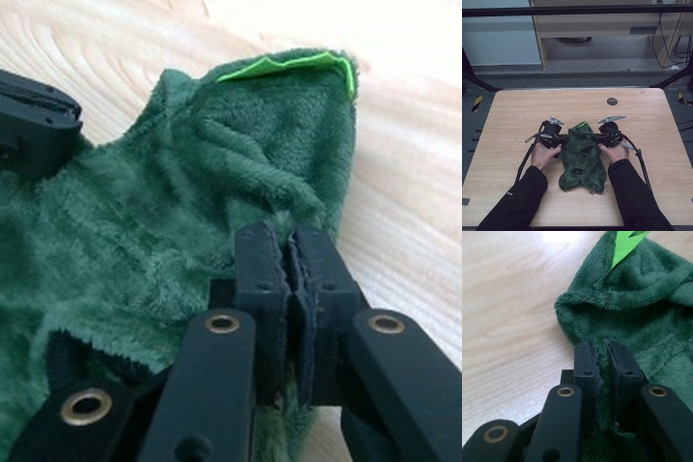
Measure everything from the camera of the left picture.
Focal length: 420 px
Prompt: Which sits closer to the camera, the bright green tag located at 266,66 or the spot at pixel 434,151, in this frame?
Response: The bright green tag located at 266,66.

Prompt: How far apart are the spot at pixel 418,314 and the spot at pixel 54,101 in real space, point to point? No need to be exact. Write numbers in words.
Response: Fourteen centimetres.

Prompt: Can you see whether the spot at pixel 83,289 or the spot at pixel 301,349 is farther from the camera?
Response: The spot at pixel 83,289.

